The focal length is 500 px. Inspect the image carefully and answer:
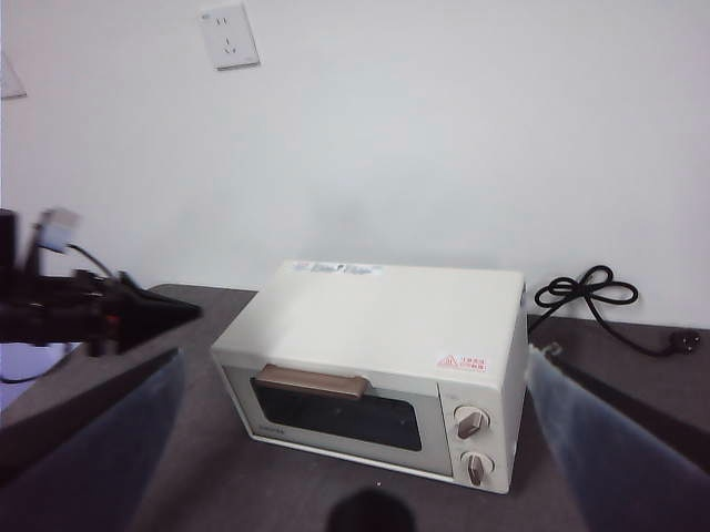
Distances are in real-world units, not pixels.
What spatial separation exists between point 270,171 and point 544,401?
0.834m

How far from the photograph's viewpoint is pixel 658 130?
0.647 m

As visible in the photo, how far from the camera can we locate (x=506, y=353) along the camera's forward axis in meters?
0.530

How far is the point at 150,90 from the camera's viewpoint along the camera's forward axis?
0.903 metres

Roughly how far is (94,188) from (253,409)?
695 mm

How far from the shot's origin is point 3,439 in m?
0.081

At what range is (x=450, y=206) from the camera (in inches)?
32.04

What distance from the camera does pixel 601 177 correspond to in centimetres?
70.5

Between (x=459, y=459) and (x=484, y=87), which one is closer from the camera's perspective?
(x=459, y=459)

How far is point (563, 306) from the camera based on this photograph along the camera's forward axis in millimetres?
848

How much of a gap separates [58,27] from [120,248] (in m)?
0.479

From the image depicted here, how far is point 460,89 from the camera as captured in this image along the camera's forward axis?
0.709 metres

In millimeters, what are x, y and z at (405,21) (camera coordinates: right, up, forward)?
(57, 333, 687)

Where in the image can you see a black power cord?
[599, 295]

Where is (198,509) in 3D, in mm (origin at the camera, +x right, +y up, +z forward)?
(-220, -326, 668)

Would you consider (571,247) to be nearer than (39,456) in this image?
No

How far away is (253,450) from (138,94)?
66.2cm

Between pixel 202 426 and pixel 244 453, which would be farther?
pixel 202 426
